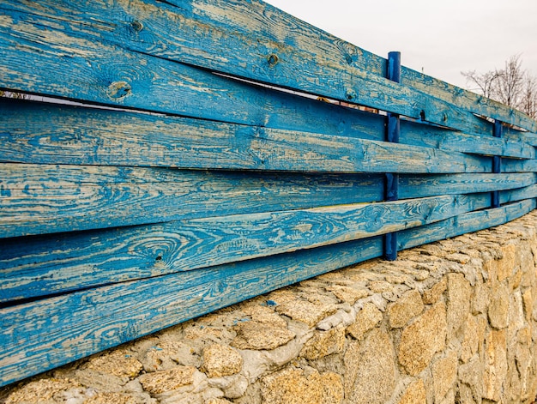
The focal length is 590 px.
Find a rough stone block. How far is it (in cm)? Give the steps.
Location: (423, 340)
Edges: (406, 370), (443, 304)
Size in the image = √((443 - 406)² + (370 - 304)²) = 76 px
Real size ≈ 33.0 cm
Distance = focal length · real size / size in the image = 590 · 33.0 / 76 = 256.2 cm
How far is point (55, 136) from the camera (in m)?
1.73
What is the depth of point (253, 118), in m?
2.13
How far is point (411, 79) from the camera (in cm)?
287.9
